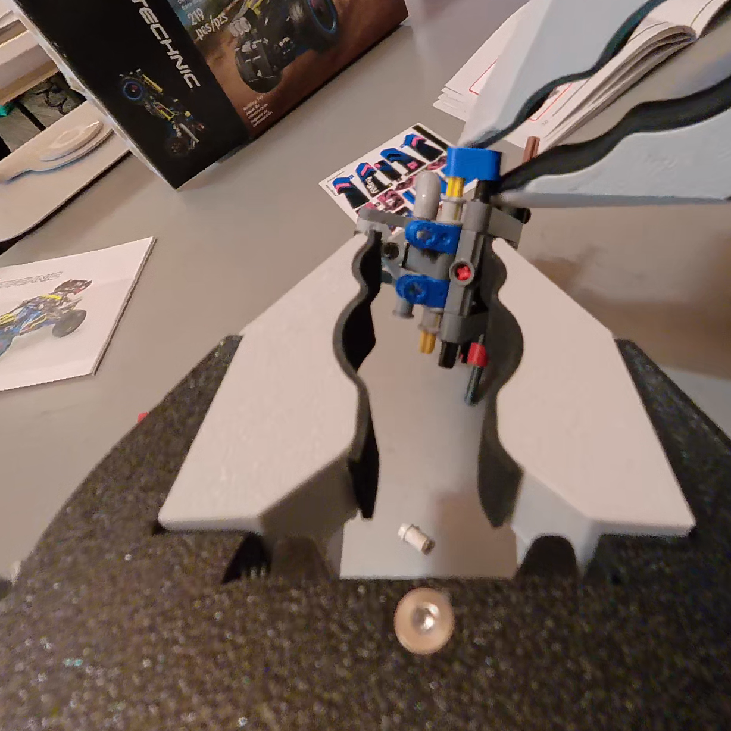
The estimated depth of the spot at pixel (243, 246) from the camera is 0.293 m.
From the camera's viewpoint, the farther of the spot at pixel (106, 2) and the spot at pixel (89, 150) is the spot at pixel (89, 150).
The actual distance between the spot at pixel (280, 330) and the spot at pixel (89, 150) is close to 0.445 m.
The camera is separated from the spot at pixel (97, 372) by 0.277 m.
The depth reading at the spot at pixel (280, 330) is 0.100 m.
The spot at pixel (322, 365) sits 0.091 m from the camera.
